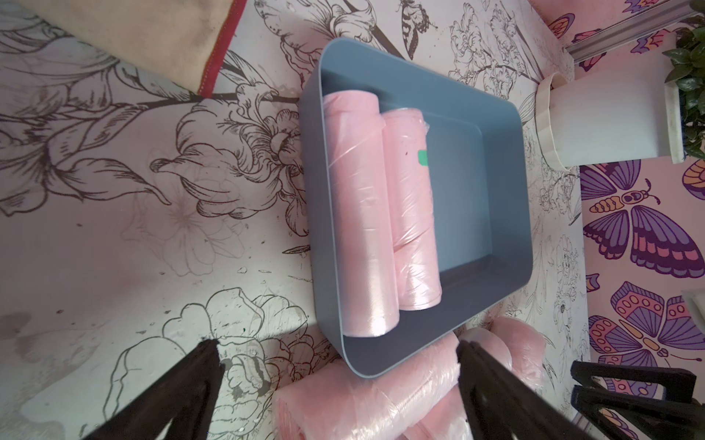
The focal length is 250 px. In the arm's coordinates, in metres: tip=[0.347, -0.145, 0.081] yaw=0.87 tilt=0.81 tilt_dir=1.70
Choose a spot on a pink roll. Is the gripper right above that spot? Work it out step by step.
Pink roll: at (405, 130)
Going straight down, the gripper lands at: (275, 312)
Offset right in the picture ≈ 0.065 m
Offset up in the picture ≈ 0.107 m
Picture right, in the arm's axes = (cos(yaw), sin(yaw)) = (cos(0.87), sin(0.87)) = (0.645, 0.764)
Picture up, in the arm's axes = (-sin(yaw), cos(yaw)) = (-0.764, 0.645)
Move = offset right * picture right + offset up * picture up = 0.065 * (0.645, 0.764) + 0.107 * (-0.764, 0.645) = (-0.040, 0.119) m
Goal = tip + move = (0.347, -0.145) + (-0.040, 0.119) = (0.307, -0.026) m
Length of the move = sqrt((-0.040)^2 + 0.119^2) = 0.126 m
Lined up (within 0.02 m)? 0.126 >= 0.02, so no
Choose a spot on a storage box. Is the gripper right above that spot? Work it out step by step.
Storage box: at (476, 141)
Going straight down, the gripper lands at: (275, 312)
Offset right in the picture ≈ 0.241 m
Offset up in the picture ≈ 0.152 m
Picture right, in the arm's axes = (cos(yaw), sin(yaw)) = (cos(0.87), sin(0.87)) = (0.645, 0.764)
Picture up, in the arm's axes = (-sin(yaw), cos(yaw)) = (-0.764, 0.645)
Move = offset right * picture right + offset up * picture up = 0.241 * (0.645, 0.764) + 0.152 * (-0.764, 0.645) = (0.039, 0.282) m
Goal = tip + move = (0.347, -0.145) + (0.039, 0.282) = (0.386, 0.137) m
Length of the move = sqrt(0.039^2 + 0.282^2) = 0.285 m
Lined up (within 0.02 m)? 0.285 >= 0.02, so no
